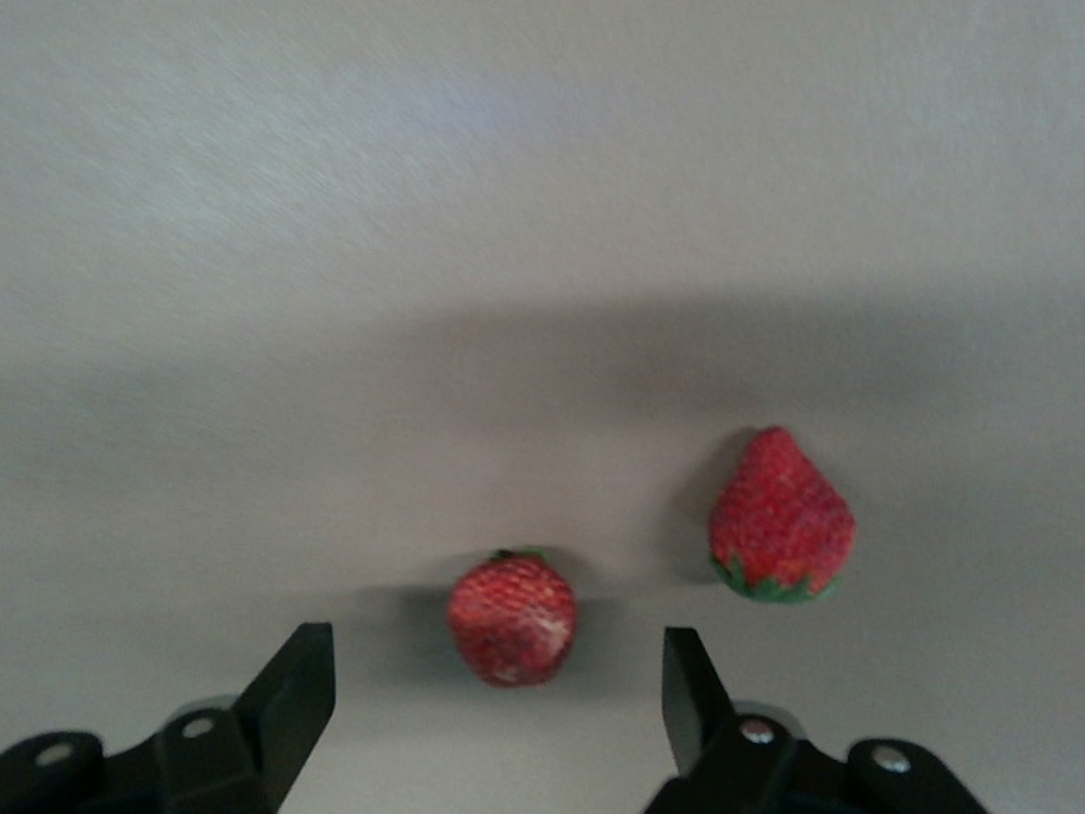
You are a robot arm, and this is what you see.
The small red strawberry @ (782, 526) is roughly 3.0 cm across.
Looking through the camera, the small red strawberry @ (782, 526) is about 14.0 cm away.
